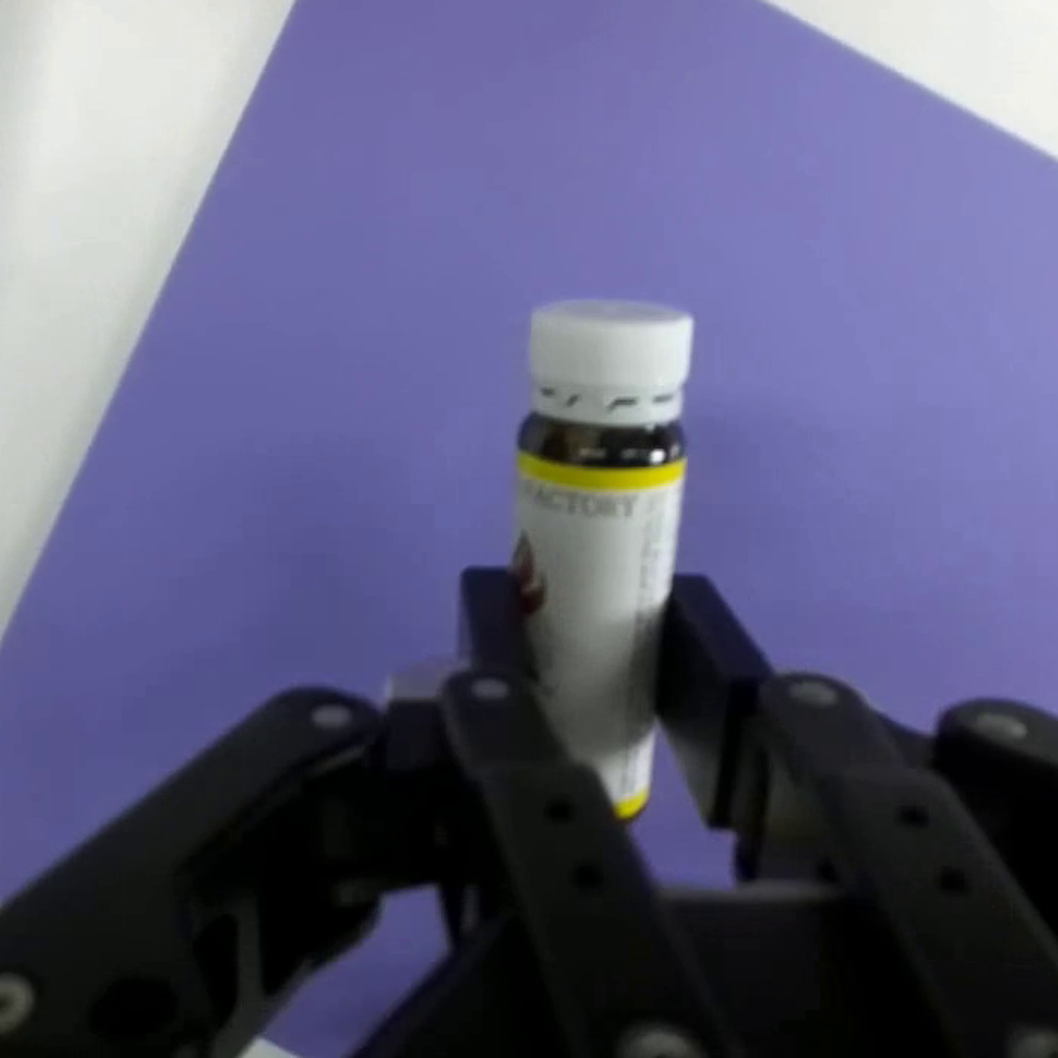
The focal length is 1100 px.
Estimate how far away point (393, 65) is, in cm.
22.5
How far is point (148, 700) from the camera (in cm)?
25.6
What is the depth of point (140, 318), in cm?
24.0
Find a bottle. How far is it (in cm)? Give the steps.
Position in the image: (605, 533)
Endpoints: (516, 553), (675, 563)
Size in pixels = sqrt((675 - 516)^2 + (563 - 553)^2) = 159 px
Physical size: about 2.3 cm
Depth = focal length * physical size / size in pixels = 1100 * 2.3 / 159 = 15.9 cm
